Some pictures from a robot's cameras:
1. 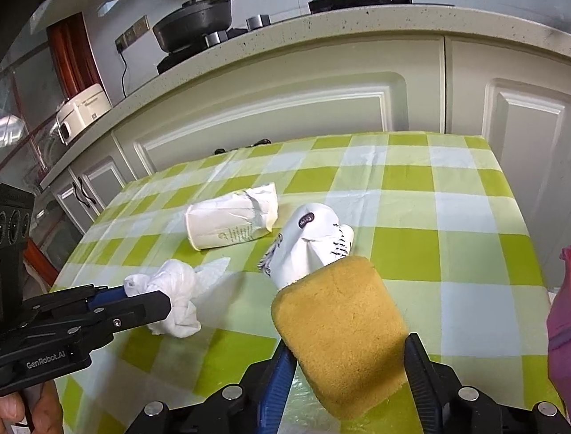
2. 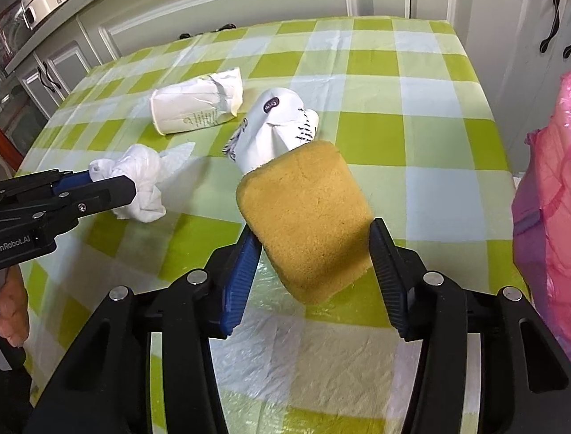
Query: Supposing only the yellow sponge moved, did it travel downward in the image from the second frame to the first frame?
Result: yes
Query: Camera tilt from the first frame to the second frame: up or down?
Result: down
